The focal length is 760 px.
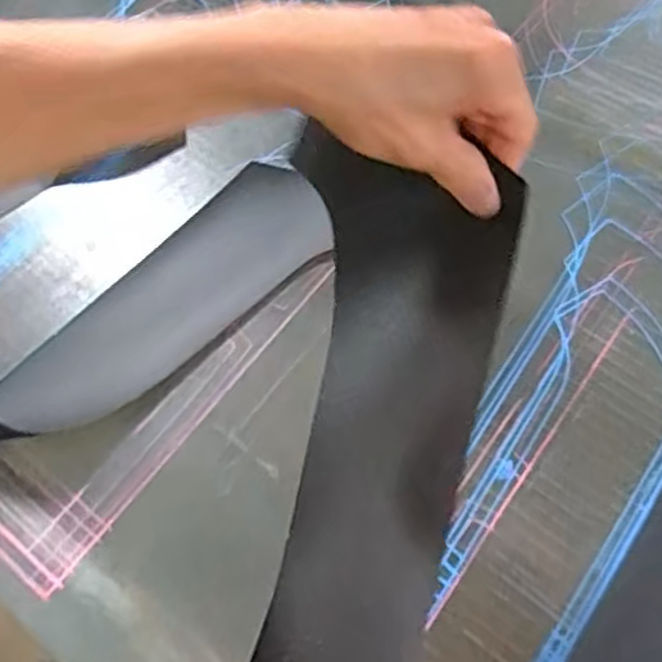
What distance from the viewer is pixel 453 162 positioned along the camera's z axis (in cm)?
33.4

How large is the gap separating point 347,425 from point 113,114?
196 millimetres

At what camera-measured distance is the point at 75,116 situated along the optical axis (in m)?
0.291

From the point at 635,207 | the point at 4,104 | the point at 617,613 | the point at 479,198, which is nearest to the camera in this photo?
the point at 4,104

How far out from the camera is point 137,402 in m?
0.559

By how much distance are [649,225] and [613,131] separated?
0.093m

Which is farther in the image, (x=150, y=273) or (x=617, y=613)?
(x=150, y=273)

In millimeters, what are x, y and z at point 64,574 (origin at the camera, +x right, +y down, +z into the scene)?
(-168, 152, 524)

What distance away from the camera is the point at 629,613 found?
1.662 ft

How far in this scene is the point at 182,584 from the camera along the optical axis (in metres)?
0.523

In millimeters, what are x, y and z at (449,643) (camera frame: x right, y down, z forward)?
(74, 188, 485)

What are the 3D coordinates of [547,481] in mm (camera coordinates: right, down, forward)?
(147, 100, 518)

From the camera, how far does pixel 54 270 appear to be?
61.2 cm

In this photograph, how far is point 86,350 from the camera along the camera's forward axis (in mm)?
574

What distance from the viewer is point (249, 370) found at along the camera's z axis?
1.864 feet

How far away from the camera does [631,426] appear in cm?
52.6

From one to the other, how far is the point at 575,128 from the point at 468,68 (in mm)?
359

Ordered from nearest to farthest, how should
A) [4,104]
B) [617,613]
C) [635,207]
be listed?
[4,104] < [617,613] < [635,207]

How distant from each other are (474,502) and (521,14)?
1.459 feet

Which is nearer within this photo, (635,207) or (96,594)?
(96,594)

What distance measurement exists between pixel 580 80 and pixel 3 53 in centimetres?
51.1

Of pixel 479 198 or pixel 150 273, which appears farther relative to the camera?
pixel 150 273

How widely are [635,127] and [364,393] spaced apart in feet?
1.263
